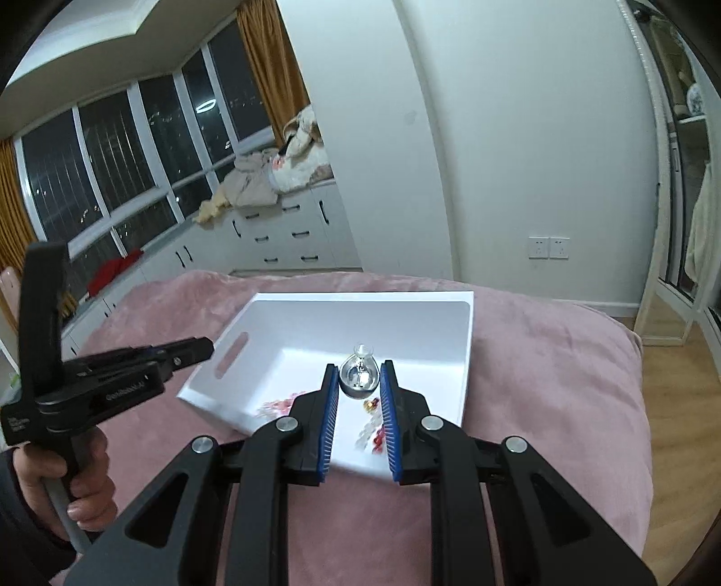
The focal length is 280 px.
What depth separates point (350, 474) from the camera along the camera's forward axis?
233 millimetres

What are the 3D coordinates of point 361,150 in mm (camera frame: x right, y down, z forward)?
(3, -495, 828)

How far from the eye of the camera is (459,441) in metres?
0.067

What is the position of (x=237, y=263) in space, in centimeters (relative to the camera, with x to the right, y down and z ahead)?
(-97.9, -28.8, 204.0)

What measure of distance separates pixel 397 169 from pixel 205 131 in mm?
2454

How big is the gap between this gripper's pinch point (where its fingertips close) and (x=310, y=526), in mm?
197

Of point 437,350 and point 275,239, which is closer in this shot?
point 437,350

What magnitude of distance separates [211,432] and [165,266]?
1763 millimetres

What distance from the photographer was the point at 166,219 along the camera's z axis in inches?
82.31

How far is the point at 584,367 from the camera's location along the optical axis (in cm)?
22.9

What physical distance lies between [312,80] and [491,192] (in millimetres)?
736

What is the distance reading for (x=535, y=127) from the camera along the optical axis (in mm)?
636

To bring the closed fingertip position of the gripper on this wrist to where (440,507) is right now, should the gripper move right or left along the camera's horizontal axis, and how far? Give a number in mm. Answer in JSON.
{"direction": "right", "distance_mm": 16}

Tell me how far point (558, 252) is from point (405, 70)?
2.771 feet

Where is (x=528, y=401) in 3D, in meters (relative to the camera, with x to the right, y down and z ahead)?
(0.170, 0.104, 0.231)

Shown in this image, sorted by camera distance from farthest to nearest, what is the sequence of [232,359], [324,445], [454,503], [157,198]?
[157,198], [232,359], [324,445], [454,503]

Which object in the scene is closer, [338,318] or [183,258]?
[338,318]

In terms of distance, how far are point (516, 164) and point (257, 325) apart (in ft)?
3.007

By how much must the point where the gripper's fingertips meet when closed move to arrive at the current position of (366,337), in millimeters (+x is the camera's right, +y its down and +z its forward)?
(5, 9, 203)

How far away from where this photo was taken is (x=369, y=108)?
71.8cm

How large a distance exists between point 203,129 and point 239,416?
300.7 centimetres

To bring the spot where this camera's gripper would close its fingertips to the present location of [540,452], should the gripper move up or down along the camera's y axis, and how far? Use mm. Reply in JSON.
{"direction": "down", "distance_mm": 101}

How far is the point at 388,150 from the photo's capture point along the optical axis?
0.793 meters

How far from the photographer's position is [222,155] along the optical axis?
220.3 cm

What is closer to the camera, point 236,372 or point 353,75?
point 236,372

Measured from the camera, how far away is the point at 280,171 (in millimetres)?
1346

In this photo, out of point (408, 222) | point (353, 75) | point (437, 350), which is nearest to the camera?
point (437, 350)
